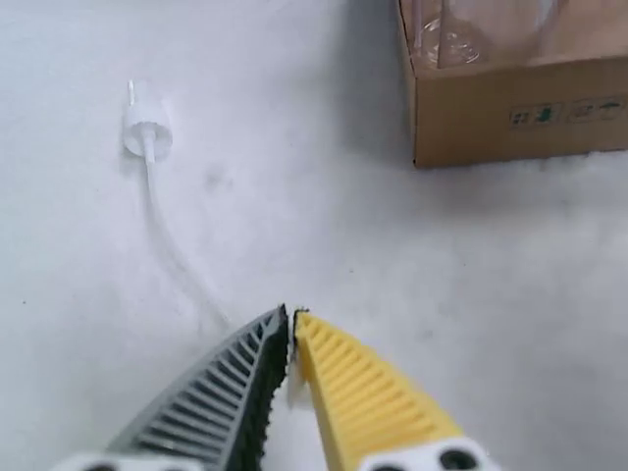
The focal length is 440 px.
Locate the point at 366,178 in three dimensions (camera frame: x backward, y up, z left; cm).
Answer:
(-22.3, 3.0, -2.6)

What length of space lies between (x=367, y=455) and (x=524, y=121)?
0.17 m

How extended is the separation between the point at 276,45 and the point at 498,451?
9.56 inches

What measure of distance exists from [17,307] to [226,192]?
11.4 centimetres

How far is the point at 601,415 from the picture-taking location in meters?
0.17

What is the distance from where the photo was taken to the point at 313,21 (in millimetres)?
278

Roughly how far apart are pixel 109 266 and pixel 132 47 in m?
0.16

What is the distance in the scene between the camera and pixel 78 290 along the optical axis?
0.21 m

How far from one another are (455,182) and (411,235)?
3.7 centimetres

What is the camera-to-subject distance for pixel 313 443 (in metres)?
0.17

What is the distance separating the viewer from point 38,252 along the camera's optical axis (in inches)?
8.97

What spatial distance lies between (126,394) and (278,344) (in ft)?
0.34

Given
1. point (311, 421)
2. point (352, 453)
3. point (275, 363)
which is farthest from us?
point (311, 421)

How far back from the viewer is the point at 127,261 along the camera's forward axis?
219 mm

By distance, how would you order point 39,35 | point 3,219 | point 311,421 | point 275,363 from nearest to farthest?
point 275,363 < point 311,421 < point 3,219 < point 39,35

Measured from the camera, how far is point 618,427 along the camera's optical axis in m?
0.16

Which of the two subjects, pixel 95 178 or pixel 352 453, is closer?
pixel 352 453

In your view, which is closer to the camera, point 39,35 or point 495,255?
point 495,255

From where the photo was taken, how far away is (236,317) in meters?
0.20

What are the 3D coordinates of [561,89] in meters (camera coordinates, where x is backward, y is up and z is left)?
(-0.177, 0.058, -0.098)

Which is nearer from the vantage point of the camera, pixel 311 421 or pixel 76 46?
pixel 311 421

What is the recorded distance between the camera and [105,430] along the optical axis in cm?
18.8

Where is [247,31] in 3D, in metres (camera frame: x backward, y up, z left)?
(-0.283, 0.130, 0.043)
